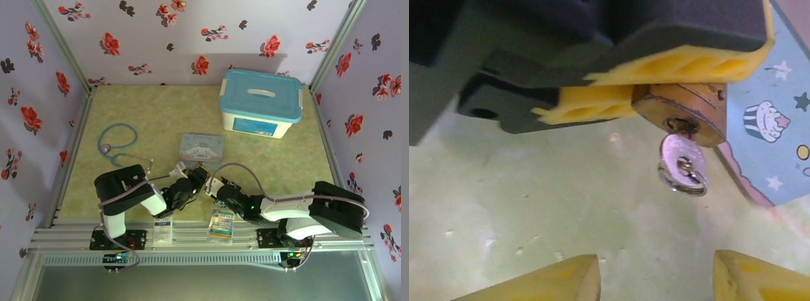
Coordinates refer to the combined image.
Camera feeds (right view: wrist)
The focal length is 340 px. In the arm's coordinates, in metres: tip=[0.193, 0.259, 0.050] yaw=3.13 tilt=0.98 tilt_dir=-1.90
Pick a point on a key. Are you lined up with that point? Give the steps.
Key: pixel (681, 161)
Going straight down, the gripper lands at: (611, 280)
Gap right in the picture ≈ 0.000 m
Gap up in the picture ≈ 0.024 m
Picture right, in the arm's axes = (cos(yaw), sin(yaw)) = (cos(3.13), sin(3.13)) = (-1.000, 0.012)
Picture up, in the arm's axes = (-sin(yaw), cos(yaw)) = (-0.012, -1.000)
Move = gap right · picture right + gap up · picture up = 0.000 · (-1.000, 0.012) + 0.024 · (-0.012, -1.000) = (0.000, -0.024) m
Target = tip + move = (0.193, 0.259) + (0.000, -0.024) = (0.193, 0.235) m
Distance to move = √(0.000² + (-0.024)²) = 0.024 m
Lined up (within 0.02 m)? 0.024 ≥ 0.02, so no
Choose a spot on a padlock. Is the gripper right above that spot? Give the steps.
Padlock: pixel (687, 105)
Going straight down, the gripper lands at: (611, 280)
Gap right in the picture ≈ -0.001 m
Gap up in the picture ≈ 0.037 m
Picture right, in the arm's axes = (cos(yaw), sin(yaw)) = (cos(3.13), sin(3.13)) = (-1.000, 0.012)
Picture up, in the arm's axes = (-sin(yaw), cos(yaw)) = (-0.012, -1.000)
Move = gap right · picture right + gap up · picture up = -0.001 · (-1.000, 0.012) + 0.037 · (-0.012, -1.000) = (0.001, -0.037) m
Target = tip + move = (0.193, 0.259) + (0.001, -0.037) = (0.194, 0.222) m
Distance to move = √(0.001² + (-0.037)²) = 0.037 m
Lined up (within 0.02 m)? 0.037 ≥ 0.02, so no
